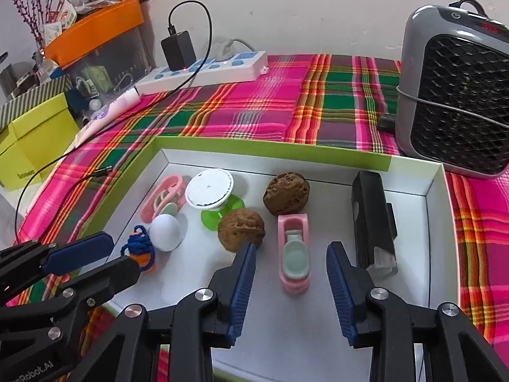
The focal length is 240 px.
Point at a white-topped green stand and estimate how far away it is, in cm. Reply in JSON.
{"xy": [212, 195], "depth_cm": 14.6}
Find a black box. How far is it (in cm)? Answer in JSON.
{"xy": [371, 219], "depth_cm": 12.8}
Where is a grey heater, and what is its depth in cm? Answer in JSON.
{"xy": [467, 89], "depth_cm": 12.0}
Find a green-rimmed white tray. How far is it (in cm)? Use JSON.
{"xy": [440, 238], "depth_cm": 12.4}
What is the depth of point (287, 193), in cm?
14.9
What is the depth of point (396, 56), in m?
0.402
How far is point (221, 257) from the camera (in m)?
0.152
